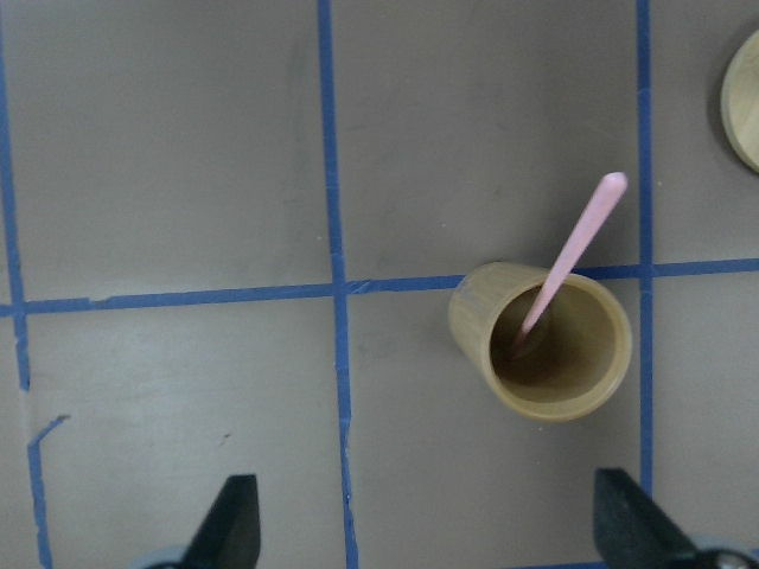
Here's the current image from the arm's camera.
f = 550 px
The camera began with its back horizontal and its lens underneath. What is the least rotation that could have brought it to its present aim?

5 degrees.

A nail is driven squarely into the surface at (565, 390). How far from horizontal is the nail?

1 degree.

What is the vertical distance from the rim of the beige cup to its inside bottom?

11.7 cm.

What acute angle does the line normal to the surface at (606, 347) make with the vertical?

90 degrees.

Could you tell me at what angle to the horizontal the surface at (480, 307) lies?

88 degrees.

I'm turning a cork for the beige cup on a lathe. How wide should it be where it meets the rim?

7.4 cm.

